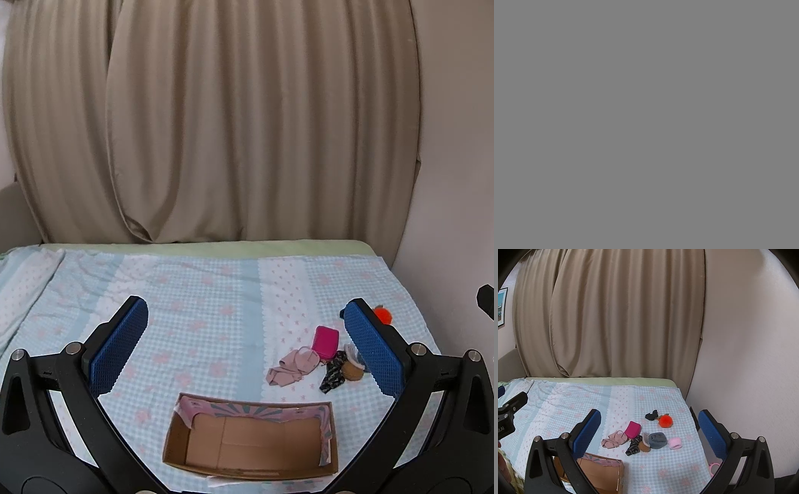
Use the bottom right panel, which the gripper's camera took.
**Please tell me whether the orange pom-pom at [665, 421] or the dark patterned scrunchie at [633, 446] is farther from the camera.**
The orange pom-pom.

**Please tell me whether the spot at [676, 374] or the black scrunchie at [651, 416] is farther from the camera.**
The spot at [676, 374].

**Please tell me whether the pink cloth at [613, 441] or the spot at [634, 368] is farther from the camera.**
The spot at [634, 368].

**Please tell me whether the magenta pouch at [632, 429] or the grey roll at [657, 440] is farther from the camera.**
The magenta pouch.

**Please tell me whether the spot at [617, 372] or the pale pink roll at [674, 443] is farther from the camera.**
The spot at [617, 372].

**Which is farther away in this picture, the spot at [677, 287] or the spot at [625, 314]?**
The spot at [625, 314].

